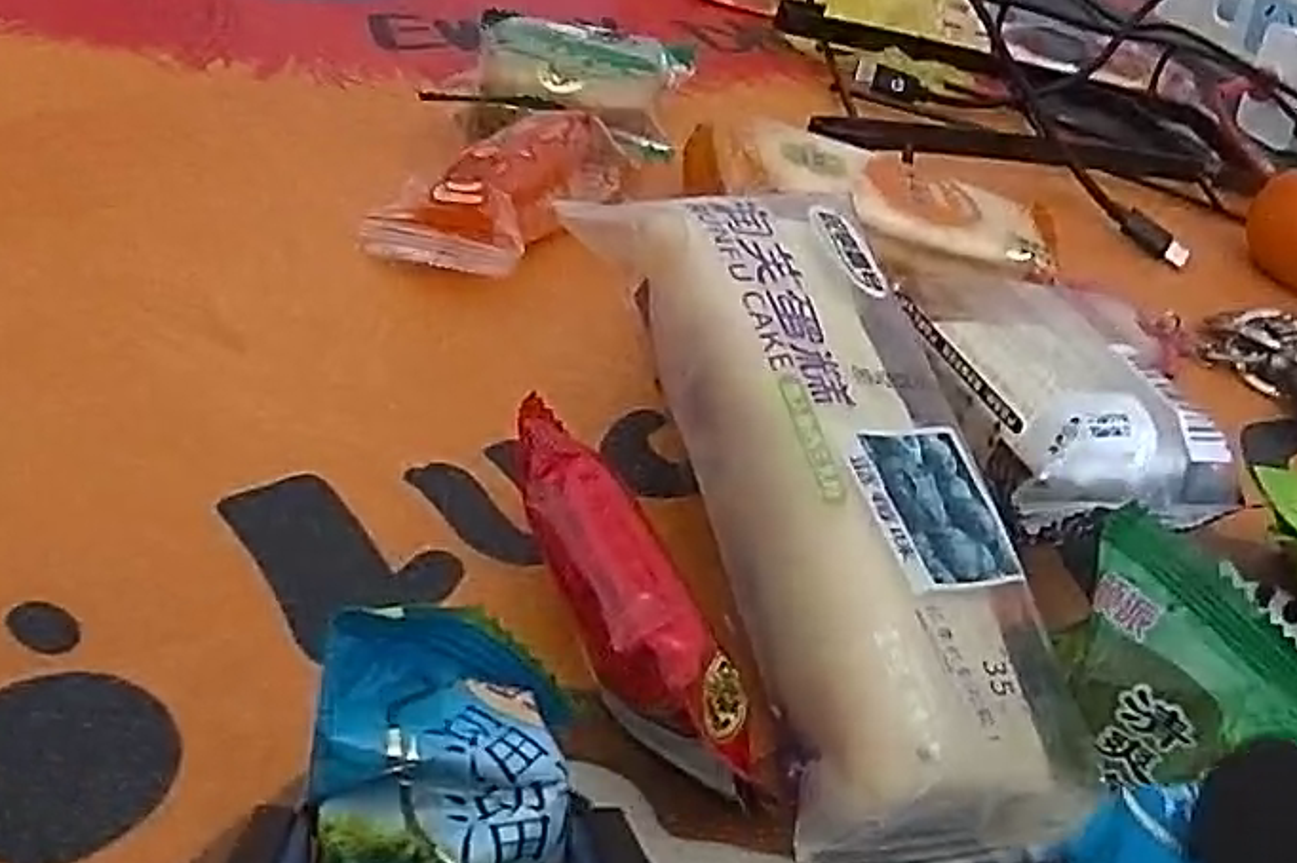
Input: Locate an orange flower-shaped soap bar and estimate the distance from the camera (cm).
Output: no orange flower-shaped soap bar visible
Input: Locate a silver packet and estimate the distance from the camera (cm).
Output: (1088, 411), 25.7 cm
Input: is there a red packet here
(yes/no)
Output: yes
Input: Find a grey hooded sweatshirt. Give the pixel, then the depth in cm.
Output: not in view
